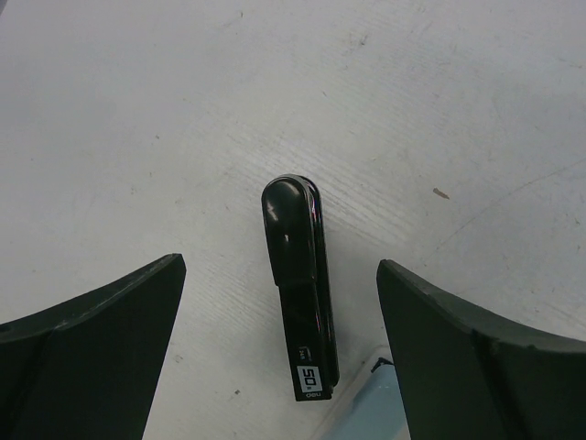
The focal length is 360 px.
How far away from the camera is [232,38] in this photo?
27.7 centimetres

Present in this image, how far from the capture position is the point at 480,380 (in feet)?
0.22

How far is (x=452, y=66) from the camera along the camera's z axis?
25.4cm

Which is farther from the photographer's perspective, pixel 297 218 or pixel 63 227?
pixel 63 227

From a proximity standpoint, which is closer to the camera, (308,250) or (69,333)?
(69,333)

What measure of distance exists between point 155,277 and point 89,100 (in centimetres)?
24.3

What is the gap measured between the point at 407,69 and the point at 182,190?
19.0cm

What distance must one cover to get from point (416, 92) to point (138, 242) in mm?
238

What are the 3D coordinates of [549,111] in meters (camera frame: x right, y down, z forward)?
(0.177, -0.077, 0.244)

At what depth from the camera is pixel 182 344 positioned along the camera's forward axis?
0.908ft

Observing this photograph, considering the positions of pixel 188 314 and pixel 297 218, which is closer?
pixel 297 218

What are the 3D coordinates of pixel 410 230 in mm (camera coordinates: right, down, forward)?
(85, 5, 255)

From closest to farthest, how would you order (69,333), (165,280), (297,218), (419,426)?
(69,333) → (419,426) → (165,280) → (297,218)

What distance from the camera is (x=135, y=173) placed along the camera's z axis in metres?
0.29

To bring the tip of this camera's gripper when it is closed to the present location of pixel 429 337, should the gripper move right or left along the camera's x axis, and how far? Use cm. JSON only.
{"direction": "right", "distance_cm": 4.0}

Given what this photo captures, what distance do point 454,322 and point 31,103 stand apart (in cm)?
36.0

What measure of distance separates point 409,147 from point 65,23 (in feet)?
0.98

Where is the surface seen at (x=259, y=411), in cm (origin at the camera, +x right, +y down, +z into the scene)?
(-2.4, 13.9, 26.7)

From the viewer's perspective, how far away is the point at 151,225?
28.3cm

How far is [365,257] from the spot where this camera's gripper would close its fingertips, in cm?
12.4

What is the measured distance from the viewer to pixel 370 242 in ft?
0.85

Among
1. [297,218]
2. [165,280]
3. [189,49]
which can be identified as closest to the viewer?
[165,280]

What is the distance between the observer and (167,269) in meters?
0.13

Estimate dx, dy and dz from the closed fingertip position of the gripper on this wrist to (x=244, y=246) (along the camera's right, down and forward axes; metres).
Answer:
(-0.030, -0.001, 0.122)

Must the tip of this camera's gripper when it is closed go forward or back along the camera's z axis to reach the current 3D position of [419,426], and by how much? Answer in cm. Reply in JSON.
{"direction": "back", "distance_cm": 4.9}

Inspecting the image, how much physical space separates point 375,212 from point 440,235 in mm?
48

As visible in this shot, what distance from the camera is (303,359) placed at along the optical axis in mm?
224
